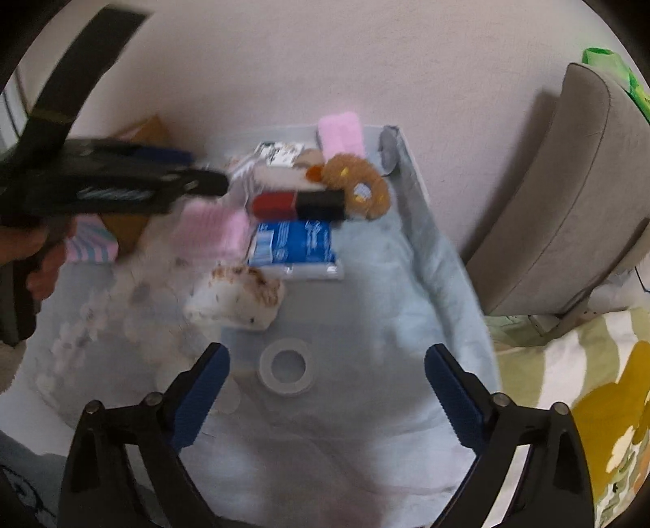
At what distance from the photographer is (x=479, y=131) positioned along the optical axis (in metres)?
0.251

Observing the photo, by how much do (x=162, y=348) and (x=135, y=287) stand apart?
8.1 centimetres

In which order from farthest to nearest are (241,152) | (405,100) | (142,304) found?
1. (241,152)
2. (405,100)
3. (142,304)

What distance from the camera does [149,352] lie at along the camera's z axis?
16.9cm

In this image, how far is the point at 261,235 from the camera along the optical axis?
20.8cm

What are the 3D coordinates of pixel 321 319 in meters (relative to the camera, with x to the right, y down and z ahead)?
(-0.002, 0.033, 0.188)

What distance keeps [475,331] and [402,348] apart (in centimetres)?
5.7

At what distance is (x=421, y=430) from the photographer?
5.59 inches

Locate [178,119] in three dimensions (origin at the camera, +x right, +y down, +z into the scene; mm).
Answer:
(-200, -214, 250)

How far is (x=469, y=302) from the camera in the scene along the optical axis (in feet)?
0.507

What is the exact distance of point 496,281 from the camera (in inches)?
13.66

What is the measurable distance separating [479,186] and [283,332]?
14.48 inches

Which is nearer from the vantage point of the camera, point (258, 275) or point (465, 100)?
point (258, 275)

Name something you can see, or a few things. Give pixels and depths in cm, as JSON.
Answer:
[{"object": "tape roll", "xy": [287, 366], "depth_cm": 16.9}, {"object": "light blue blanket", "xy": [366, 325], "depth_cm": 18.5}]

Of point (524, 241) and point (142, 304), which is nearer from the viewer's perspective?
point (142, 304)

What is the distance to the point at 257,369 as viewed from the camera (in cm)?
16.7

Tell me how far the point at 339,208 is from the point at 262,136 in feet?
0.588

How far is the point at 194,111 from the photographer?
24.5cm
